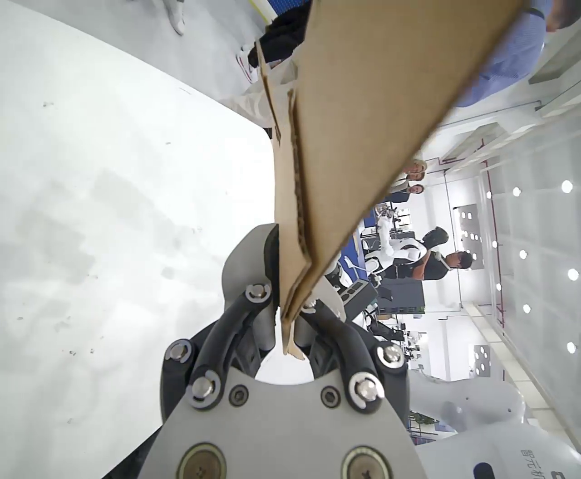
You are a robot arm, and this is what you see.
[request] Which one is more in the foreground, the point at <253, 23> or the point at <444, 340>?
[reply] The point at <253, 23>
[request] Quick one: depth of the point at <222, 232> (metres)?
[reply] 0.49 metres
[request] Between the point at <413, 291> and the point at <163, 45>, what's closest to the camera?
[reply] The point at <163, 45>
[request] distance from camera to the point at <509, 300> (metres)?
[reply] 5.37 metres
